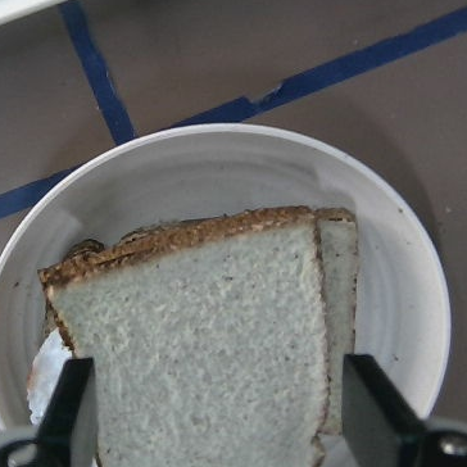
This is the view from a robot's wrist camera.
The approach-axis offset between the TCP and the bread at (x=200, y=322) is 0.070 metres.
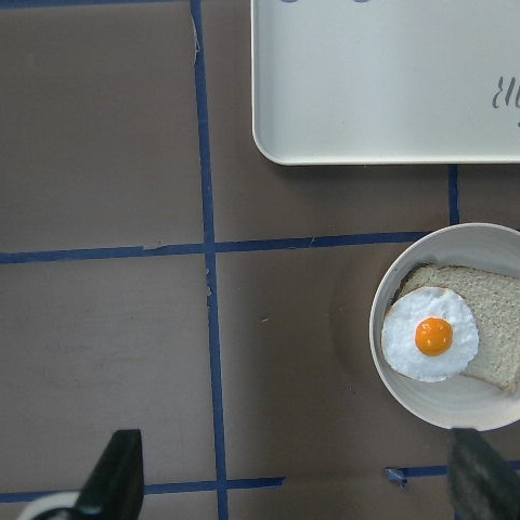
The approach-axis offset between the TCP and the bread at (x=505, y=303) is 0.319 metres.
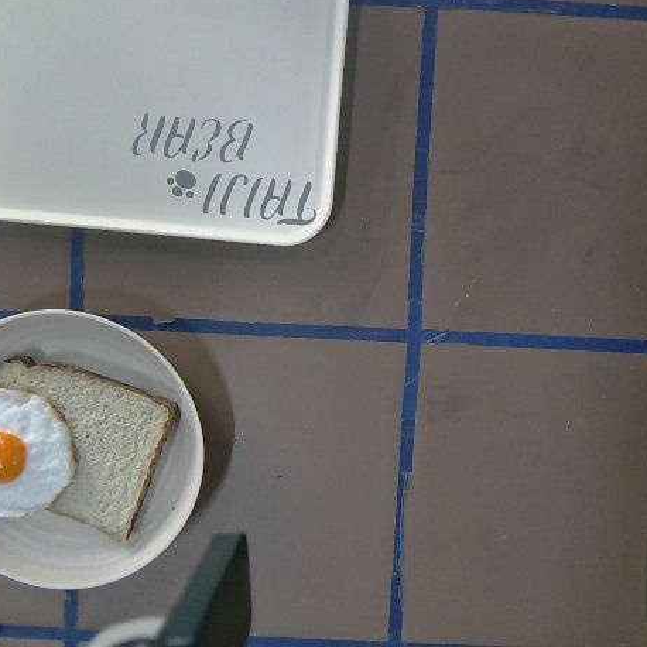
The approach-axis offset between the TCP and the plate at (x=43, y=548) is 0.305 metres.
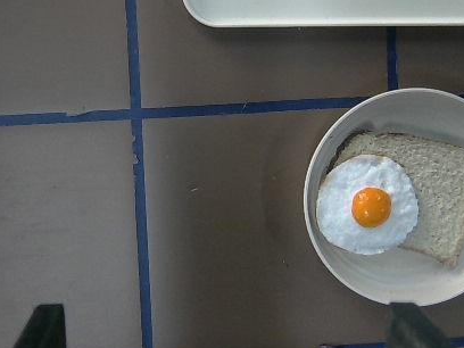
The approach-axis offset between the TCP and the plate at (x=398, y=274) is 0.324 metres.
